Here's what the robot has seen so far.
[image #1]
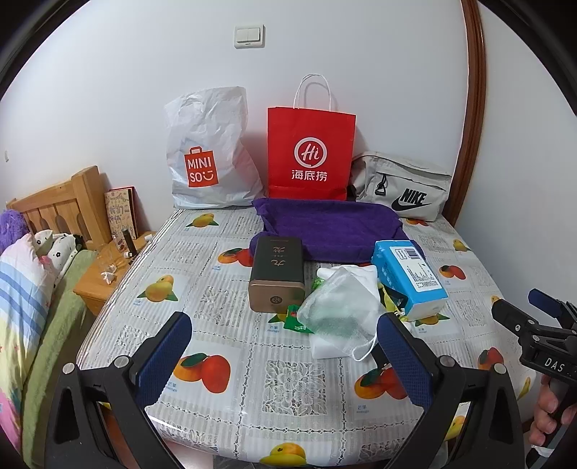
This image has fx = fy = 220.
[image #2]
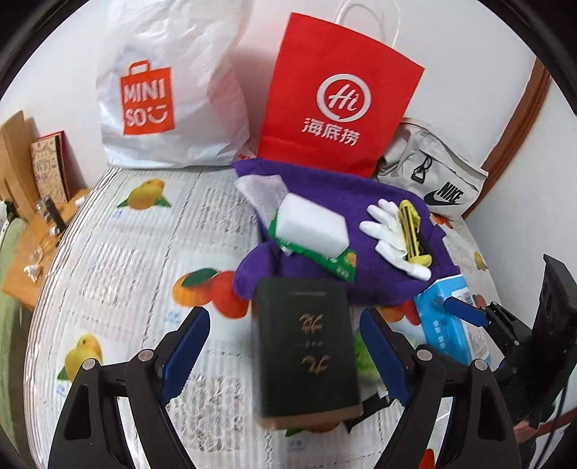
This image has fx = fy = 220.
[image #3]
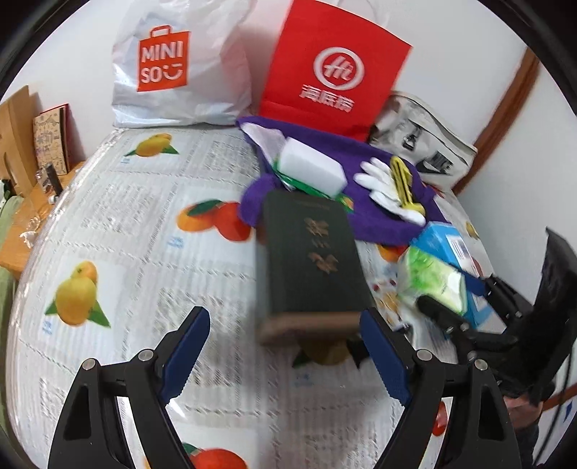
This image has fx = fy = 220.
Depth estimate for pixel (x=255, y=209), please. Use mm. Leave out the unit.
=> 214
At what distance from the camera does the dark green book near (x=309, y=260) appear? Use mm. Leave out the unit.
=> 156
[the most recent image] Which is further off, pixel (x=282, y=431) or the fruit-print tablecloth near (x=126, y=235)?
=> fruit-print tablecloth near (x=126, y=235)
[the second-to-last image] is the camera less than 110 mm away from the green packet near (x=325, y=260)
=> No
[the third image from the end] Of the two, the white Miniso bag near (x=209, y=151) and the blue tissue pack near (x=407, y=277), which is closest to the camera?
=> blue tissue pack
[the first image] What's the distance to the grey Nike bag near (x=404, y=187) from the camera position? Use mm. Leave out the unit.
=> 562
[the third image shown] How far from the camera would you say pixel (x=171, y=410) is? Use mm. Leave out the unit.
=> 117
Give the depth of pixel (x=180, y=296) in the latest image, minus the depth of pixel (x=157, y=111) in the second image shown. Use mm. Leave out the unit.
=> -28
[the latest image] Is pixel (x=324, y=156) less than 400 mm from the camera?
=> Yes
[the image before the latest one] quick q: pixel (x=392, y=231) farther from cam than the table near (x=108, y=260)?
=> Yes
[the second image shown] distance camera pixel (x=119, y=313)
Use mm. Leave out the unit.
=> 174
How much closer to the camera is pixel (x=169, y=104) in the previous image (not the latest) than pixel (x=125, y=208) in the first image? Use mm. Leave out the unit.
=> 516
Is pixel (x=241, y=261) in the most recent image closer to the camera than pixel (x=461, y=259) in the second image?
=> Yes
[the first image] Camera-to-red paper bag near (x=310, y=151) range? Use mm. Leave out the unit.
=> 541
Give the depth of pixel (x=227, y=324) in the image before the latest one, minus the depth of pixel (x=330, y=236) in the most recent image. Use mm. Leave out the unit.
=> 31
